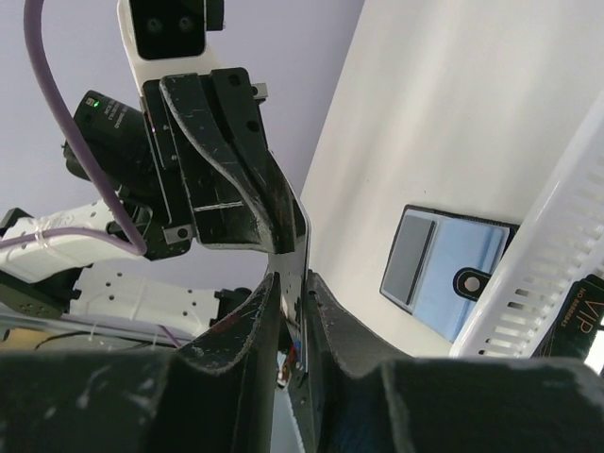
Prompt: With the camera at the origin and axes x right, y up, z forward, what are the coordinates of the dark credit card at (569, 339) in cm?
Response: (15.2, -6.2, 20.8)

